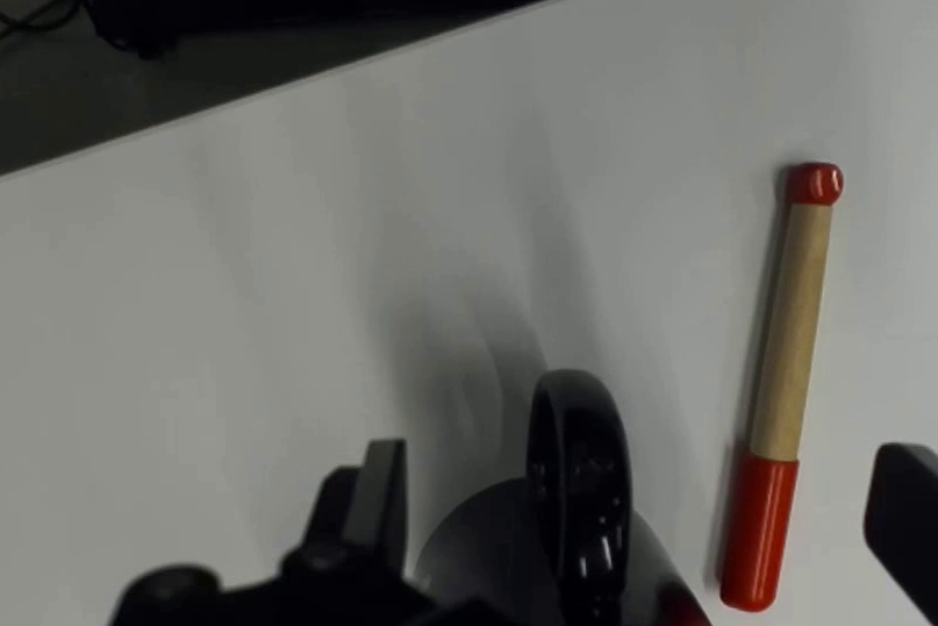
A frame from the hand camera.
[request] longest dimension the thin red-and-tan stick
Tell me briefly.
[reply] Looks like 5.5 inches.
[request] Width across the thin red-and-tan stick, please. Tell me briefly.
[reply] Just about 0.7 inches.
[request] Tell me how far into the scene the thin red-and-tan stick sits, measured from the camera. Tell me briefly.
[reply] Maybe 10.4 inches.
